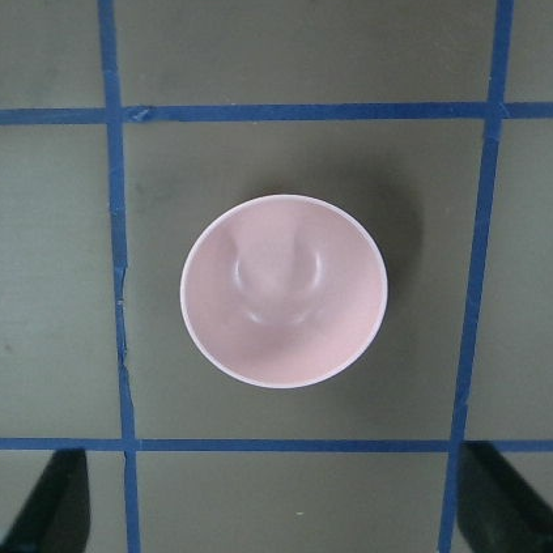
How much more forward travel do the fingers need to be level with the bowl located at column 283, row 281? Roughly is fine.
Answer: 0.24 m
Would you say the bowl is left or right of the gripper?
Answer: right
